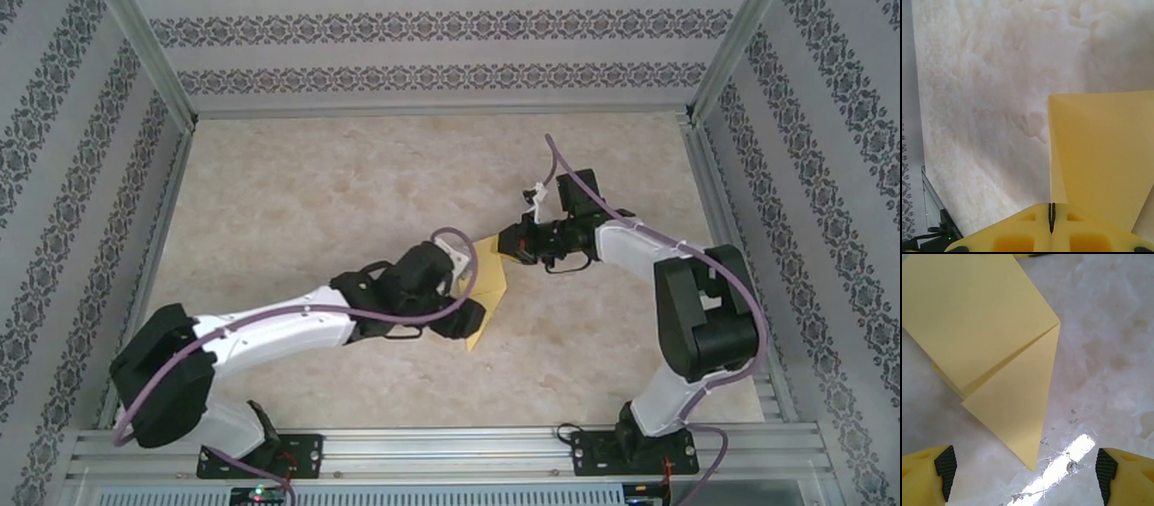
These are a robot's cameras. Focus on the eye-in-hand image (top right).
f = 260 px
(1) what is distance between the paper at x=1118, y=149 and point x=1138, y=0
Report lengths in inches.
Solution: 3.3
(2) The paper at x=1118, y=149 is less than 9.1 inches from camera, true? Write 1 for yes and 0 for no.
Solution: 1
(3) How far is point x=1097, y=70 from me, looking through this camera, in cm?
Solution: 17.4
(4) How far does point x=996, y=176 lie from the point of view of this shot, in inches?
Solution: 13.4
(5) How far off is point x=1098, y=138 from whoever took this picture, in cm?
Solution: 14.6
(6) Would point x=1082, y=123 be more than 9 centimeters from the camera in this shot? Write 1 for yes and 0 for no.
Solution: 1
